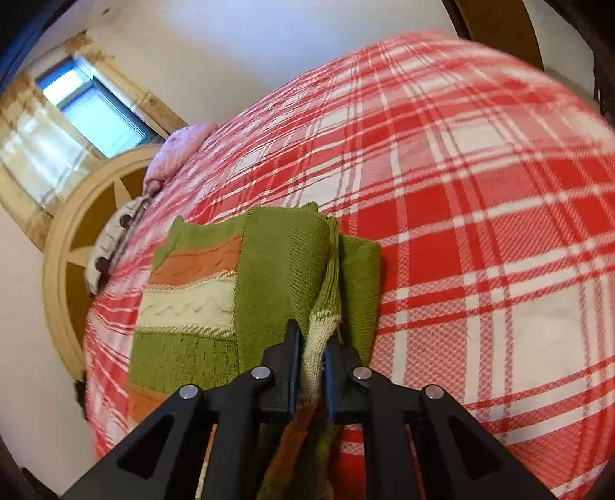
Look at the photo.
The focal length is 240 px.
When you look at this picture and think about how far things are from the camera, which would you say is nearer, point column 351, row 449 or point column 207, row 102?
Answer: point column 351, row 449
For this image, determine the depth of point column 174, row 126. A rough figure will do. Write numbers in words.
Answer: one hundred forty-six centimetres
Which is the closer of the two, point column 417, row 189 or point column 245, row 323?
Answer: point column 245, row 323
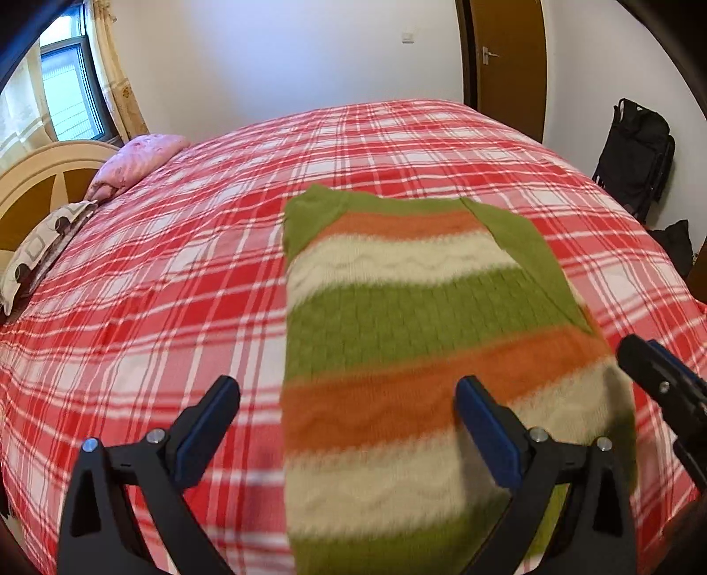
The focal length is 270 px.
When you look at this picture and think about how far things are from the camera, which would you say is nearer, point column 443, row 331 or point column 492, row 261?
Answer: point column 443, row 331
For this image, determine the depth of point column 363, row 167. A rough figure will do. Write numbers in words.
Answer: thirty-eight centimetres
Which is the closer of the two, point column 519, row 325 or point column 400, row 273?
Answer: point column 519, row 325
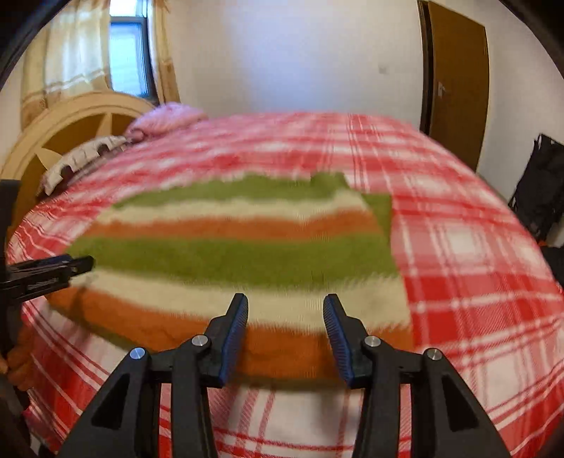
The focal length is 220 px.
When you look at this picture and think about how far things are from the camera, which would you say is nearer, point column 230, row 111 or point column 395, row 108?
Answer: point column 395, row 108
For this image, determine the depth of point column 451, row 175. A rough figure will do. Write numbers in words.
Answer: thirty-four centimetres
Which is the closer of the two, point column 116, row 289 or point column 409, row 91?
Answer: point column 116, row 289
